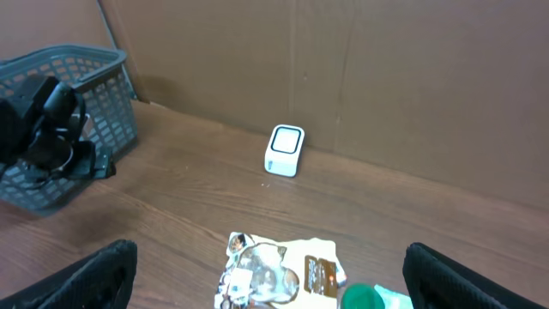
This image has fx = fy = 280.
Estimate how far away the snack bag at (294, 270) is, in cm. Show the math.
True size ≈ 23.0 cm
Opposite edges: (225, 270), (342, 270)
Size in the image = 342 - 225 = 117 px
Distance = focal length · true size / size in the image = 280 · 23.0 / 117 = 55.0 cm
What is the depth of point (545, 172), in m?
0.60
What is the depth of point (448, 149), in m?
0.67
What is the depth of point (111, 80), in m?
0.72
